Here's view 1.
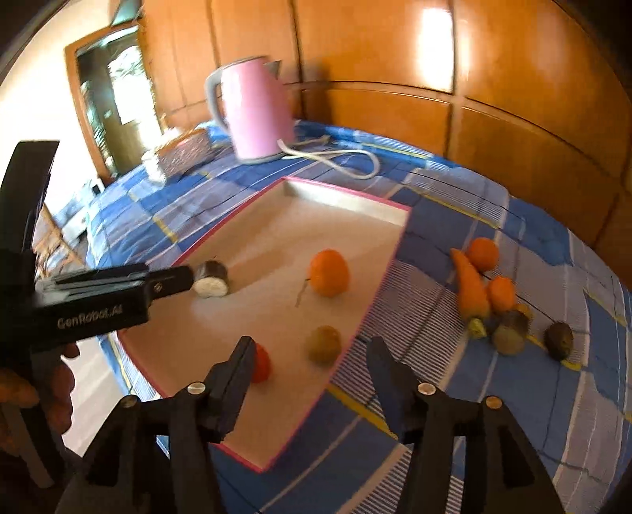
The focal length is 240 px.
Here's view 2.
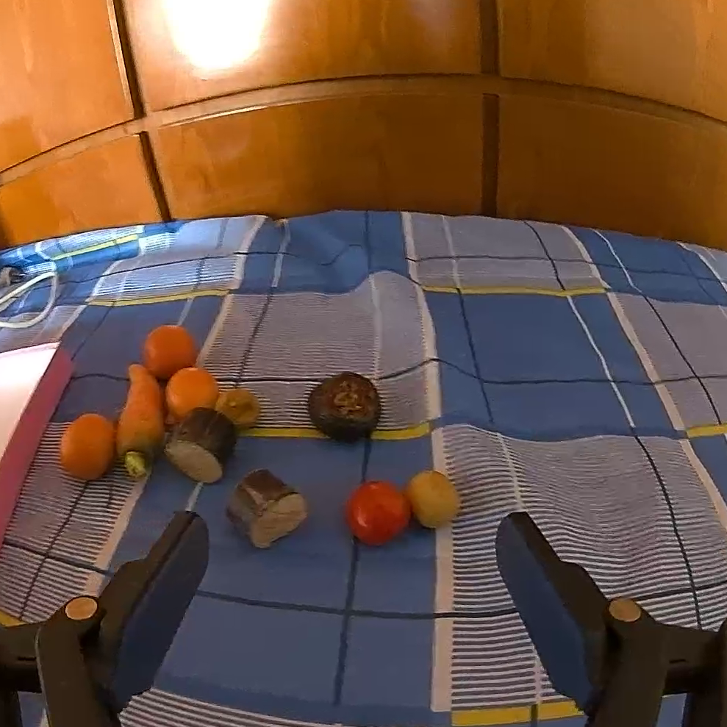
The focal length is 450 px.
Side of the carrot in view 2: left.
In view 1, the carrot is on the right.
